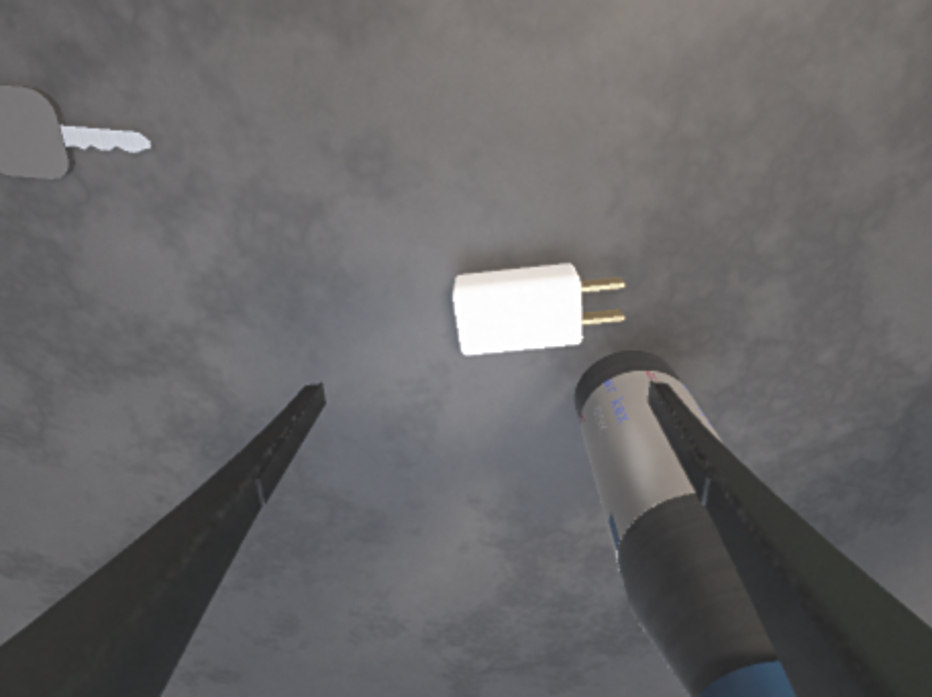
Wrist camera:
Is the gripper to the left of the charger located at (x=525, y=308) in the image? (Y/N)
Answer:
Y
Estimate how much forward motion is left before the fingertips draw even with the spot at pixel (x=543, y=286). I need it in mm. A rough figure will do.
Answer:
39
Work out how the tool tip must move in its own frame to touch the bottle located at (x=669, y=537). I need it in mm. A rough figure will do. Use signs: + is right and down and forward.
Answer:
45, 26, -24
left/right + up/down from the gripper's centerline to the key located at (x=35, y=131)
I need it in mm. A rough figure will do. Use signs: + is right and down.
Answer:
-143, -65
What vertical correction in the tool frame aligns the tool tip with the charger located at (x=525, y=308), in mm? A rough figure will do. Positive means down.
Answer:
-9
Compared with the jaws, is the spot at pixel (x=606, y=155) on the left or the right?
Answer:
right
